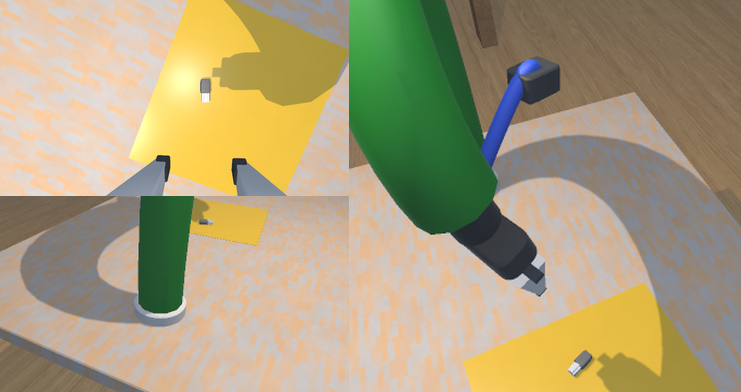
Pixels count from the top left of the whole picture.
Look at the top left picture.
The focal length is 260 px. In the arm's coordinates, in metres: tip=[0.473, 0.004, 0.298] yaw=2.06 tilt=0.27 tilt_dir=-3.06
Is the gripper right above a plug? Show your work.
Plug: pixel (205, 89)
Spot straight below the gripper: (186, 114)
Offset right in the picture ≈ 0.029 m
Offset up in the picture ≈ 0.041 m
Picture right, in the arm's axes = (cos(yaw), sin(yaw)) = (cos(2.06), sin(2.06)) = (-0.470, 0.883)
Picture up, in the arm's axes = (-sin(yaw), cos(yaw)) = (-0.883, -0.470)
Move = offset right × picture right + offset up × picture up = 0.029 × (-0.470, 0.883) + 0.041 × (-0.883, -0.470) = (-0.050, 0.006) m
Target = tip + move = (0.473, 0.004) + (-0.050, 0.006) = (0.423, 0.010) m
Distance to move = √((-0.050)² + 0.006²) = 0.050 m
Lined up (within 0.02 m)? 0.050 ≥ 0.02, so no
